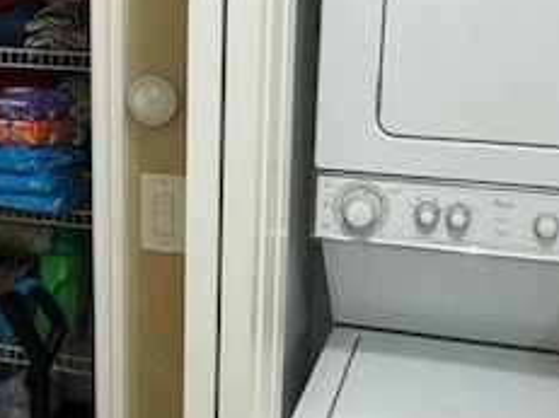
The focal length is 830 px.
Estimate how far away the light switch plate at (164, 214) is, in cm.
133.0
